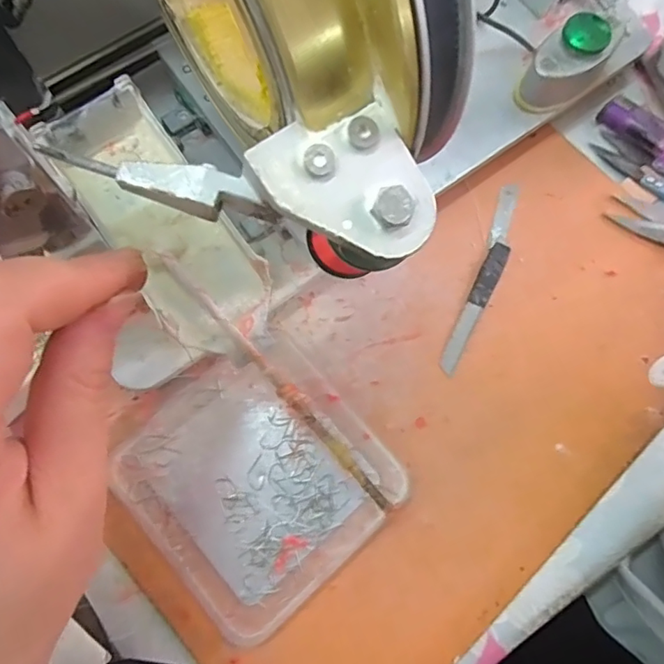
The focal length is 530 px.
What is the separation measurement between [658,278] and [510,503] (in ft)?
0.479

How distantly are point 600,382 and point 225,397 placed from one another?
7.47 inches

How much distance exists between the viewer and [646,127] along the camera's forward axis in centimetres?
30.1

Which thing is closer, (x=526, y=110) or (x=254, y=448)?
(x=254, y=448)

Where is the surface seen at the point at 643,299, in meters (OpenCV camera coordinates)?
(0.166, -0.017, 0.284)

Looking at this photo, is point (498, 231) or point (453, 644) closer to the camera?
point (453, 644)

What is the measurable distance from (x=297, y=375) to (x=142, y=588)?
119mm

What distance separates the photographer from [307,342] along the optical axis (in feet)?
0.888

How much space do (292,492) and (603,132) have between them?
26.7 cm

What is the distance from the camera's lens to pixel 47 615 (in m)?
0.136

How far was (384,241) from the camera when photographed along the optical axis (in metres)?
0.134

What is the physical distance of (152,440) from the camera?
25.7cm

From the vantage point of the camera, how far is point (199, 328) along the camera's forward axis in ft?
0.823

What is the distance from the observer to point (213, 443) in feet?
0.844

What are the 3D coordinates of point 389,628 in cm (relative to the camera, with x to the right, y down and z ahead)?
(2.6, 13.3, 23.8)

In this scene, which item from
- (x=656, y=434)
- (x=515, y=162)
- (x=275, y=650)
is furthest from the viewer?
(x=515, y=162)

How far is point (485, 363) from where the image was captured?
0.273 meters

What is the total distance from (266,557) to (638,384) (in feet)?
0.666

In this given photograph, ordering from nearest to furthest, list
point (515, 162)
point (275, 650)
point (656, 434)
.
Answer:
point (275, 650) → point (656, 434) → point (515, 162)

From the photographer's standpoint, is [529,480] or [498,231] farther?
[498,231]

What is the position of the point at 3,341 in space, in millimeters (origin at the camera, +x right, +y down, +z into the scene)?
(-68, 2, 111)

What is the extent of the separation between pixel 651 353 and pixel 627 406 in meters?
0.032

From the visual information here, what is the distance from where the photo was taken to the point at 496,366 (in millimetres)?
272
